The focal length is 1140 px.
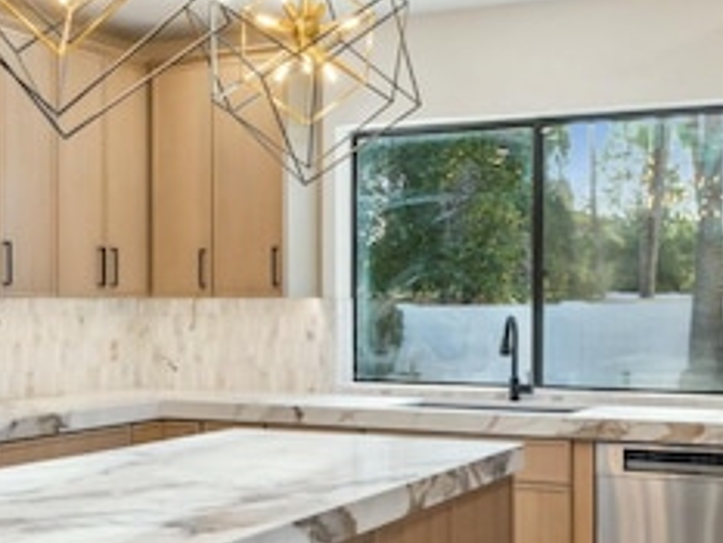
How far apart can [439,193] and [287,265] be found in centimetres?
76

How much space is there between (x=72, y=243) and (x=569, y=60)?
7.45 feet

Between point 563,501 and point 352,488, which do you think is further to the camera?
point 563,501

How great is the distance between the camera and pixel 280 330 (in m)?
5.44

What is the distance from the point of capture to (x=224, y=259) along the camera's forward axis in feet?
17.3

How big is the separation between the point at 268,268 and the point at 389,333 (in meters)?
0.64

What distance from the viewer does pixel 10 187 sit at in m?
4.67

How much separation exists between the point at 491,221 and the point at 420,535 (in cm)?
262

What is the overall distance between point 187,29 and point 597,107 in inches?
80.4

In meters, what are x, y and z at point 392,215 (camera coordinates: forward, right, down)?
(5.33, 0.15, -0.26)

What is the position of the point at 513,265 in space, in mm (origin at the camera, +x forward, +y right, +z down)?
(5033, 672, -25)

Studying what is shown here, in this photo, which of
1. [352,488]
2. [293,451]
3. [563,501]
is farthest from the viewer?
[563,501]

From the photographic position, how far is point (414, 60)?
5.17m

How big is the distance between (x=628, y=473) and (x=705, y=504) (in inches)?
11.2

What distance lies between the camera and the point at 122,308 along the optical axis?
5680 millimetres

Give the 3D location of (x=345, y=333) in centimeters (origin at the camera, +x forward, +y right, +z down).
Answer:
(536, -7, 29)

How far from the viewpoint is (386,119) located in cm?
535

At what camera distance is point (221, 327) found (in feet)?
18.3

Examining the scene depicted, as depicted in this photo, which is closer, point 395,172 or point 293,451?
point 293,451

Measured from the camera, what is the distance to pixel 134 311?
575 centimetres

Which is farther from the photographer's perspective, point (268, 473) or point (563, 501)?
point (563, 501)

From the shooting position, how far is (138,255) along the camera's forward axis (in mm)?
5365

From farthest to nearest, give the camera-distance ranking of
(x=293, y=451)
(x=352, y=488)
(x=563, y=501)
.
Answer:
(x=563, y=501) → (x=293, y=451) → (x=352, y=488)
